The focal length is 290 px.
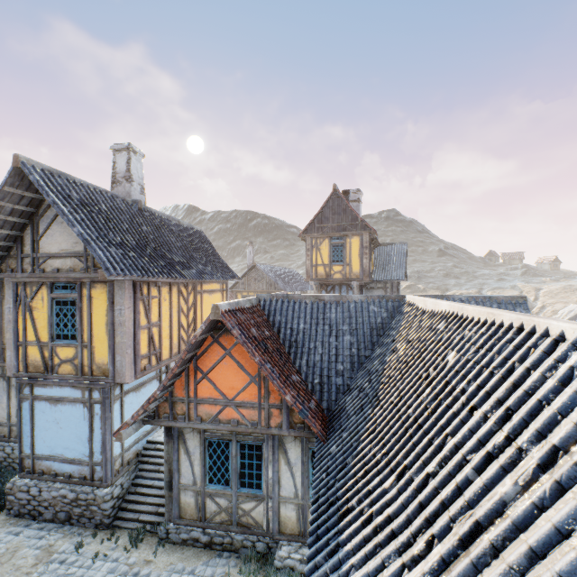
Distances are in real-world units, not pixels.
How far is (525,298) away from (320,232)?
12.5m

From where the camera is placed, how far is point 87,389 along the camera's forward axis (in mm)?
8289

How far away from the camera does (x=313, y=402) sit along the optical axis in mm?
6719

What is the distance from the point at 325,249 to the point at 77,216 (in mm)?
13817

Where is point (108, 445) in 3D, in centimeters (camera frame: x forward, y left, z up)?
(825, 514, -450)

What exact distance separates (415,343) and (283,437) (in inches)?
160

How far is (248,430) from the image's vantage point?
6.77 metres

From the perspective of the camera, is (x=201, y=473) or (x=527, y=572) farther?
(x=201, y=473)

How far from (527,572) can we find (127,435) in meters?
7.31

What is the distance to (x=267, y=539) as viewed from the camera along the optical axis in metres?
7.27

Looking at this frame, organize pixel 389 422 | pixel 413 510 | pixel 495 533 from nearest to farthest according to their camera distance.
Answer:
pixel 495 533 → pixel 413 510 → pixel 389 422

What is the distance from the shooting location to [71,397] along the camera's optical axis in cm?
838

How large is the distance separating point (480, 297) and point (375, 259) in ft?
49.2

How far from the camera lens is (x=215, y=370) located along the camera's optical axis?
6.92 metres

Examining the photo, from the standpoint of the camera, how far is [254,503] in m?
7.39

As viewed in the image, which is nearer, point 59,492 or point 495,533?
point 495,533

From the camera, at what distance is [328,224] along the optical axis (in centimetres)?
1888

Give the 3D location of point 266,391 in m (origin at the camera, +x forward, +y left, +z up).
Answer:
(6.69, 0.51, -2.39)

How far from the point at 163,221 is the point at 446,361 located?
40.5ft

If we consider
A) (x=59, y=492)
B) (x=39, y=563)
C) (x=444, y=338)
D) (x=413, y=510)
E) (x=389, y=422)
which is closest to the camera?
(x=413, y=510)

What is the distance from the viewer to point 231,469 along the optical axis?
24.5 ft

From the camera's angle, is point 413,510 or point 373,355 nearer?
point 413,510

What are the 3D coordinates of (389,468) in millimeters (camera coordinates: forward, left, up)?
(3531, -1230, -2202)
